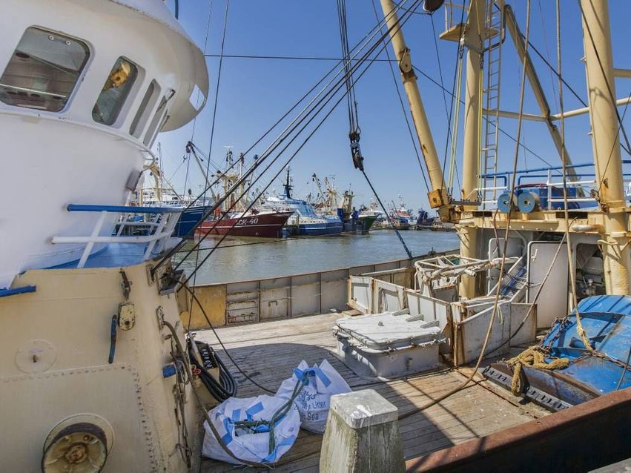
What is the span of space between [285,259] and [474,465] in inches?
1228

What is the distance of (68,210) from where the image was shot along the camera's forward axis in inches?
120

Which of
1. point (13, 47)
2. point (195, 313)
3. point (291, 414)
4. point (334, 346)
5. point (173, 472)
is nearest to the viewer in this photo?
point (13, 47)

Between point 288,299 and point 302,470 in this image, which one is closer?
point 302,470

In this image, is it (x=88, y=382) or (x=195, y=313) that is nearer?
(x=88, y=382)

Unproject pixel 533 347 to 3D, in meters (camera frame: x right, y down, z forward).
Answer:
(3.34, 1.70, 5.80)

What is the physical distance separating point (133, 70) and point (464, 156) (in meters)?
9.23

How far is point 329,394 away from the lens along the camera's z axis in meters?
4.46

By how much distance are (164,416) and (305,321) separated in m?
5.92

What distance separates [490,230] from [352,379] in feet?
22.2

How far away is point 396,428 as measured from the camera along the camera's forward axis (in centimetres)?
225

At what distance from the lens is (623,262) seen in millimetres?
7035

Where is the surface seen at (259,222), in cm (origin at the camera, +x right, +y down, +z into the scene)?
(-693, -170, 4761)

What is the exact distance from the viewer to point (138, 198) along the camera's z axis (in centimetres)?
669

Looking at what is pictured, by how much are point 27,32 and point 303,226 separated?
169 ft

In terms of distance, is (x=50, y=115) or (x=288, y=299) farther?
(x=288, y=299)

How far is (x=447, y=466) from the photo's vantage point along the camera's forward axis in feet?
8.78

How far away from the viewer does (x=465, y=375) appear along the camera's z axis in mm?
5877

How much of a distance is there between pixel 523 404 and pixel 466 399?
705mm

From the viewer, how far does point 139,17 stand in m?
3.15

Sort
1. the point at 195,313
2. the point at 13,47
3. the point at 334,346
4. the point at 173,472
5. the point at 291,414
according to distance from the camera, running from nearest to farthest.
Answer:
the point at 13,47, the point at 173,472, the point at 291,414, the point at 334,346, the point at 195,313

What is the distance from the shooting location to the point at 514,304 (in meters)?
6.86

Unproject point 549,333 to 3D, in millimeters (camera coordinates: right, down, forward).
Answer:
(3814, 1581, 6173)
